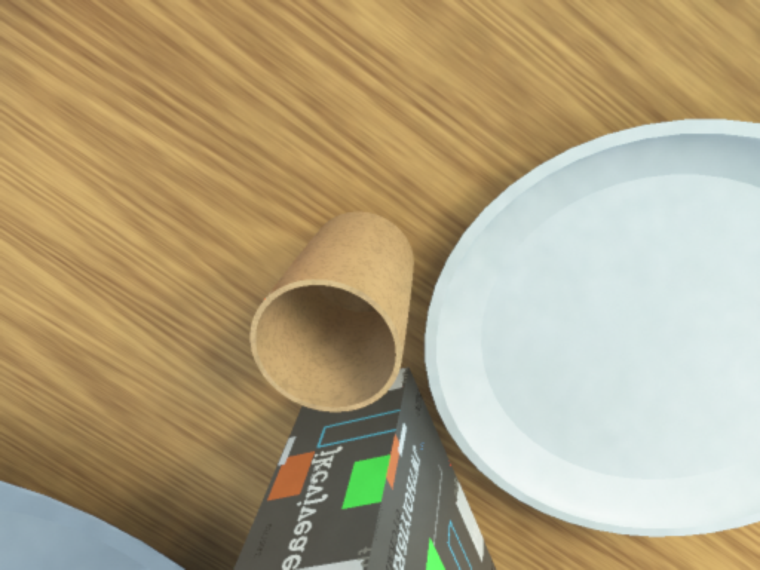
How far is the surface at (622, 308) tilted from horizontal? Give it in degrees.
0
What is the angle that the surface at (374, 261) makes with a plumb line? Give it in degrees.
3
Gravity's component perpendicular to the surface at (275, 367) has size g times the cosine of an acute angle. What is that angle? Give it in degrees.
87
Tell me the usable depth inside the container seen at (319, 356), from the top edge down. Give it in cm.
4.5
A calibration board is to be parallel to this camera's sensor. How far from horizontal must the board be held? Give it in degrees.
28
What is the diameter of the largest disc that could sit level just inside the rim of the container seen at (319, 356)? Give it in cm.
3.4
